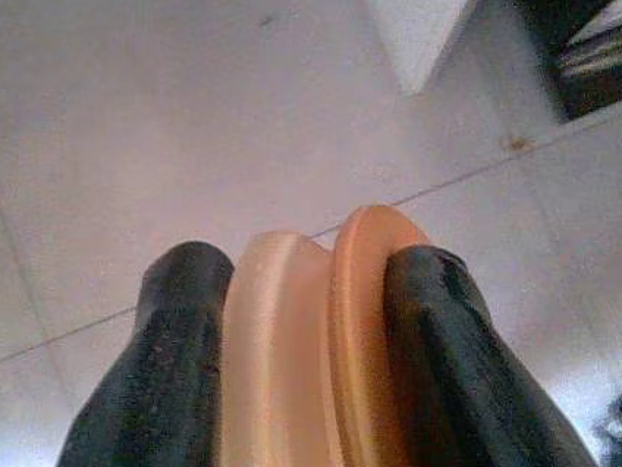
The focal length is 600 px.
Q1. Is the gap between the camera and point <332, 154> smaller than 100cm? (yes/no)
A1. Yes.

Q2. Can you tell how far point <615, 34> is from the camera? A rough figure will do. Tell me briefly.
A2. 64cm, roughly.

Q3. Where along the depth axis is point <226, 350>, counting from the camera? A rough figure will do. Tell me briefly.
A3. Maybe 8cm.

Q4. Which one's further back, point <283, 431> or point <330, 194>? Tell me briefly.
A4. Point <330, 194>, by depth.

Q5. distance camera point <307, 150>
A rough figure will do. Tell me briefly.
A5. 69cm or so.

